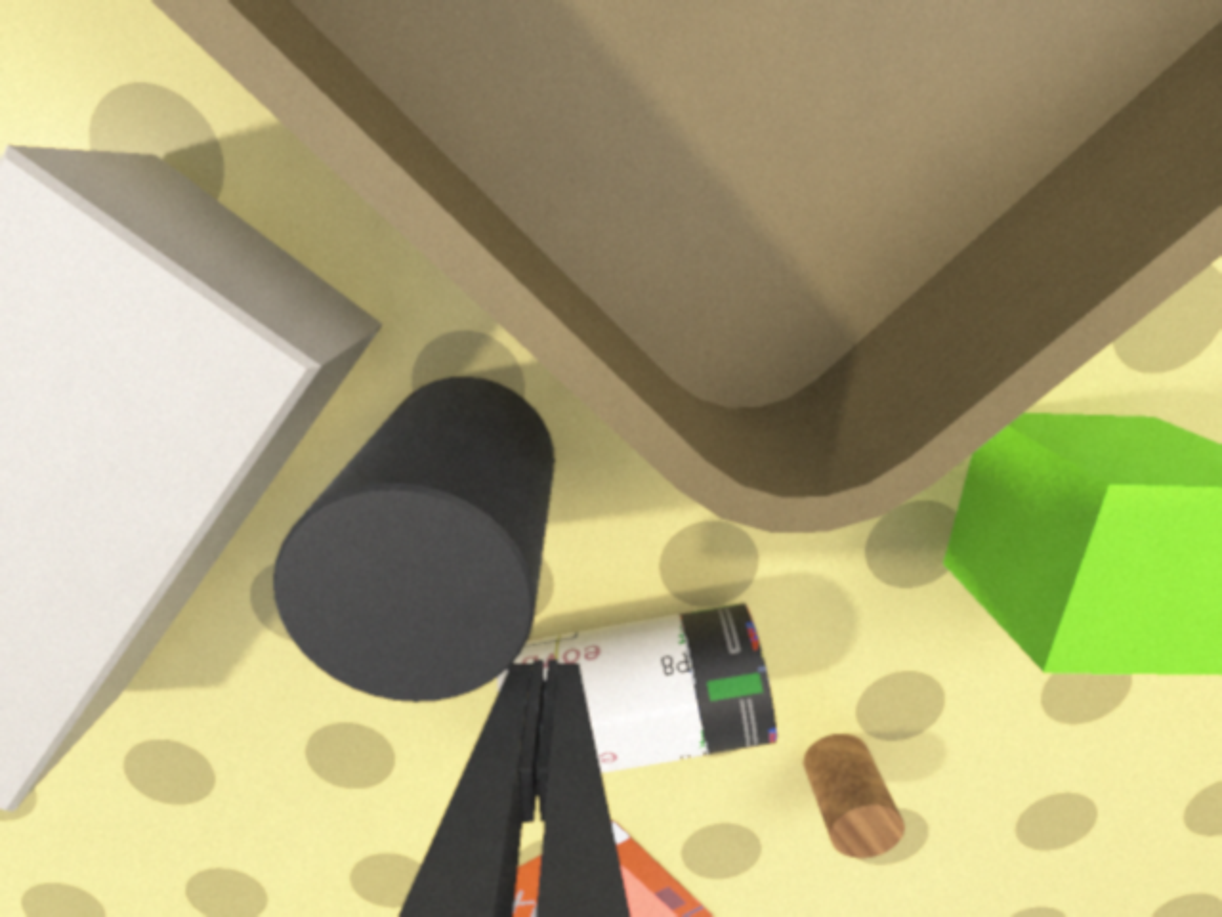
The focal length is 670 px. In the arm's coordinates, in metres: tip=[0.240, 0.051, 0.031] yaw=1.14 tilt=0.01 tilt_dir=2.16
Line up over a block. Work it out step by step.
Block: at (132, 419)
Spot straight below the gripper: (558, 553)
Gap right in the picture ≈ -0.068 m
Gap up in the picture ≈ 0.049 m
Picture right, in the arm's axes = (cos(yaw), sin(yaw)) = (cos(1.14), sin(1.14)) = (0.418, 0.909)
Picture up, in the arm's axes = (-sin(yaw), cos(yaw)) = (-0.909, 0.418)
Move = gap right · picture right + gap up · picture up = -0.068 · (0.418, 0.909) + 0.049 · (-0.909, 0.418) = (-0.073, -0.041) m
Target = tip + move = (0.240, 0.051) + (-0.073, -0.041) = (0.167, 0.010) m
Distance to move = √((-0.073)² + (-0.041)²) = 0.084 m
Lined up before moving (within 0.02 m)? 0.084 ≥ 0.02, so no
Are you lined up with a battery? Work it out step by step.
Battery: at (669, 684)
Spot straight below the gripper: (558, 553)
Gap right in the picture ≈ 0.025 m
Gap up in the picture ≈ -0.016 m
Picture right, in the arm's axes = (cos(yaw), sin(yaw)) = (cos(1.14), sin(1.14)) = (0.418, 0.909)
Picture up, in the arm's axes = (-sin(yaw), cos(yaw)) = (-0.909, 0.418)
Move = gap right · picture right + gap up · picture up = 0.025 · (0.418, 0.909) + (-0.016) · (-0.909, 0.418) = (0.025, 0.016) m
Target = tip + move = (0.240, 0.051) + (0.025, 0.016) = (0.265, 0.067) m
Distance to move = √(0.025² + 0.016²) = 0.030 m
Lined up (within 0.02 m)? 0.030 ≥ 0.02, so no
